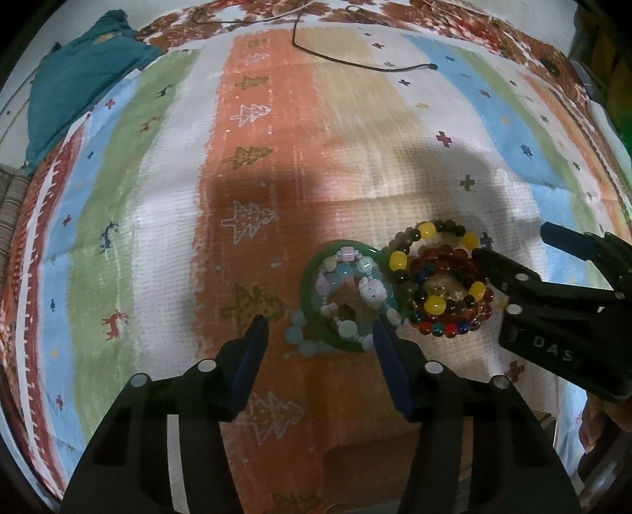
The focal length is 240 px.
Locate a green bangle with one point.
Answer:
[310,285]

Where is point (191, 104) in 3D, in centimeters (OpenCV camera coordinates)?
(-15.4, -18.8, 21.8)

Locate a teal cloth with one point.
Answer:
(75, 79)

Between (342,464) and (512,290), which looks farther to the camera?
(342,464)

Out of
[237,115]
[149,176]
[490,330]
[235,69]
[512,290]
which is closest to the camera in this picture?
[512,290]

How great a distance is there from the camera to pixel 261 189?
179 mm

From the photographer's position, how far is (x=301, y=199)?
17.9 centimetres

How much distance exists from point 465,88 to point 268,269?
0.367 meters

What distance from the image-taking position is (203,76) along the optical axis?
238mm

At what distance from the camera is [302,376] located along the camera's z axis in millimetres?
139

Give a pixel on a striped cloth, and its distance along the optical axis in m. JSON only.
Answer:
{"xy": [355, 138], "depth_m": 0.198}

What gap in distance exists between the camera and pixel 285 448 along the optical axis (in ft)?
0.394

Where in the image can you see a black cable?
(355, 63)

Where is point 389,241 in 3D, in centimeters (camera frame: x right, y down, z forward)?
(5.0, -1.4, 17.0)

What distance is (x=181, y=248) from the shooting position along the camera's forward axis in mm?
162

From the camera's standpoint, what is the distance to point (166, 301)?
150mm

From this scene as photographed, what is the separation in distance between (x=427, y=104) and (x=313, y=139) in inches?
5.97

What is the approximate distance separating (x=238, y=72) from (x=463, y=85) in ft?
1.052

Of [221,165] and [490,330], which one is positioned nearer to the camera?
[490,330]

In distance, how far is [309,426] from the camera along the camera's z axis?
0.128m

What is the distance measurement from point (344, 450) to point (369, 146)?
0.239 meters
